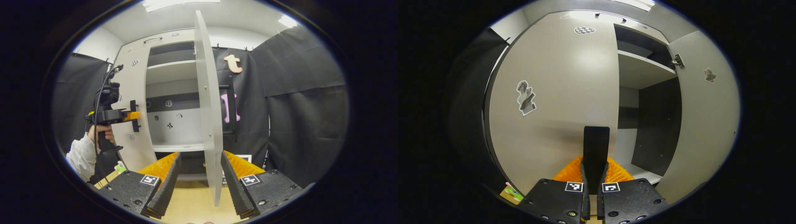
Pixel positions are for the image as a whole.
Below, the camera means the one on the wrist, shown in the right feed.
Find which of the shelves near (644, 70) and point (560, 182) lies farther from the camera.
shelves near (644, 70)
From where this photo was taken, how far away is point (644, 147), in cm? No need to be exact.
42
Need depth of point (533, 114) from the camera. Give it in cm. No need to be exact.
13
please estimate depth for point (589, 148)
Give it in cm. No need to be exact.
12
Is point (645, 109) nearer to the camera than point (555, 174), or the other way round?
point (555, 174)
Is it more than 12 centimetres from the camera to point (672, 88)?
Yes
